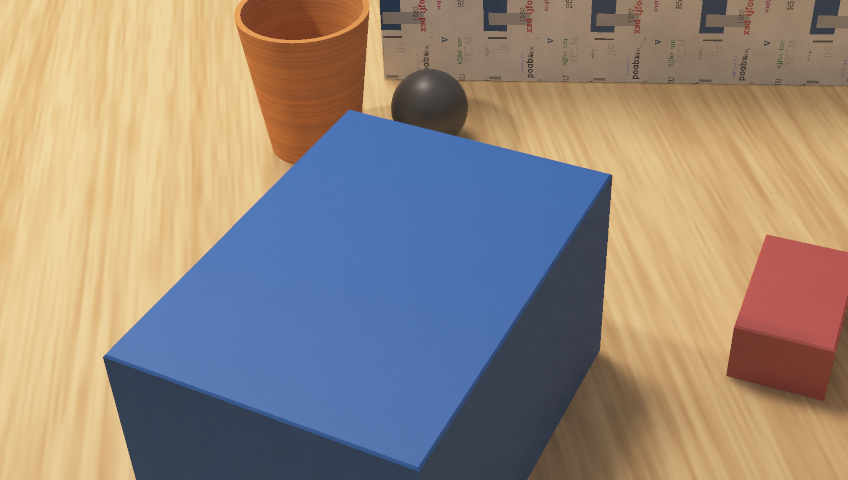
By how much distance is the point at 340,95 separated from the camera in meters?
0.611

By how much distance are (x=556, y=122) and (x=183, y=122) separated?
0.662 feet

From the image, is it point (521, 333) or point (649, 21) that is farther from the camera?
point (649, 21)

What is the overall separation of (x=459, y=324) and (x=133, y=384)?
10.7 centimetres

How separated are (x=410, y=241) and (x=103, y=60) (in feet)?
1.187

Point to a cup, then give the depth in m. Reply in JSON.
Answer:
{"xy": [306, 68], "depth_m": 0.592}

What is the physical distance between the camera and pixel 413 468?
14.02 inches

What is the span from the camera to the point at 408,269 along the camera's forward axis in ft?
1.396

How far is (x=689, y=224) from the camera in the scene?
1.929ft

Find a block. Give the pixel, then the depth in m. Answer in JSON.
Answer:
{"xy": [791, 318], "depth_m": 0.492}

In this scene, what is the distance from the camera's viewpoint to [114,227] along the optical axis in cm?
60.2

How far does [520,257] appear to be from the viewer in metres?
0.428

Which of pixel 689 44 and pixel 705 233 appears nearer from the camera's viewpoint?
pixel 705 233

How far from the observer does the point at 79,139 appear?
2.181 feet

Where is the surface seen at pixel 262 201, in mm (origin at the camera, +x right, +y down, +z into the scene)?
(-60, -14, 460)

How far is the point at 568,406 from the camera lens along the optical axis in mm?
498

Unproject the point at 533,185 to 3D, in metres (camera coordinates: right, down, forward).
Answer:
(0.041, -0.020, 0.461)

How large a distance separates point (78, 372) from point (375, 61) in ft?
0.911

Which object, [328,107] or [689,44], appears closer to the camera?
[328,107]
